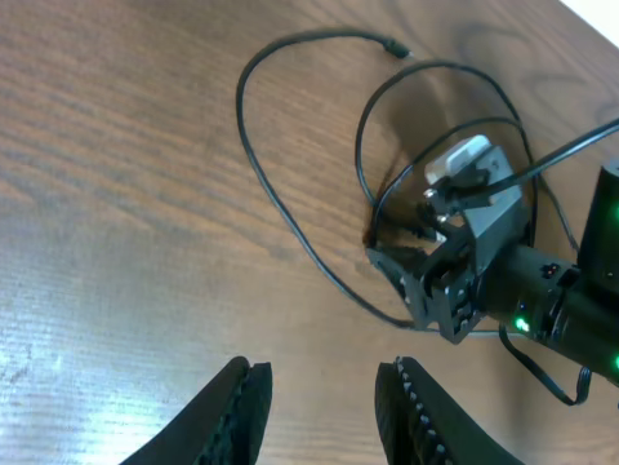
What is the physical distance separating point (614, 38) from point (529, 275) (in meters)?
0.423

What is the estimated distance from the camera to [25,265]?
0.879 feet

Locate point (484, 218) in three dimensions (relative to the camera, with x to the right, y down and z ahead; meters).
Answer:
(0.115, -0.009, 0.272)

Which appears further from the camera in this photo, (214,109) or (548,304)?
(214,109)

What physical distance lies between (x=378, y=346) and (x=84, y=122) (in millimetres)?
298

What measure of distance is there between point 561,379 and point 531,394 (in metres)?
0.057

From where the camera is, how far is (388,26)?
1.201 feet

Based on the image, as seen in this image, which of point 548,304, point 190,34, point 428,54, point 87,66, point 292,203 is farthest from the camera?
point 428,54

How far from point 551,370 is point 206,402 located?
55.3 centimetres

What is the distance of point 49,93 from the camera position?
0.872 feet

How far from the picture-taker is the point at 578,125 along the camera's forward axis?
19.23 inches

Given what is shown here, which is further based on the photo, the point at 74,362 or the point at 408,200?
the point at 408,200

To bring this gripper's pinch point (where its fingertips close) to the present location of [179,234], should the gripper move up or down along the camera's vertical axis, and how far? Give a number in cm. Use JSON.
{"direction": "up", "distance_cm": 3.2}

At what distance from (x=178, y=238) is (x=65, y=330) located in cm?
9.4

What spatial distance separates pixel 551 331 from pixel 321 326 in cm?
17.8

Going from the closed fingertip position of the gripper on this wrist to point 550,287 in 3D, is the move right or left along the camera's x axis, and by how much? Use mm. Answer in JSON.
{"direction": "right", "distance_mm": 147}

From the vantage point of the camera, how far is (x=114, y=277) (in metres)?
0.290

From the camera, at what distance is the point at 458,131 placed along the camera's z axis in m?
0.408

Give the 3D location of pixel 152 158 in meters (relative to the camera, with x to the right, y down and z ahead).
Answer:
(-0.109, -0.052, 0.294)

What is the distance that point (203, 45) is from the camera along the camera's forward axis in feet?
0.991

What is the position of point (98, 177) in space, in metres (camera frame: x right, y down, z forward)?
(-0.139, -0.036, 0.281)

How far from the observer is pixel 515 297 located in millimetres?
268

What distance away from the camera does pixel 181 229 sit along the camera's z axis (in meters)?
0.306

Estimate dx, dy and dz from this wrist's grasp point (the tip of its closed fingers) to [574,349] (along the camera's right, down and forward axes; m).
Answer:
(0.157, 0.036, 0.149)

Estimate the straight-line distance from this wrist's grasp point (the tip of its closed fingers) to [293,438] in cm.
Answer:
30.0

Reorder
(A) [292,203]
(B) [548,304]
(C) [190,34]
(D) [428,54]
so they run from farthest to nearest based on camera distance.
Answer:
1. (D) [428,54]
2. (A) [292,203]
3. (C) [190,34]
4. (B) [548,304]

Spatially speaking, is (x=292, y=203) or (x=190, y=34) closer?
(x=190, y=34)
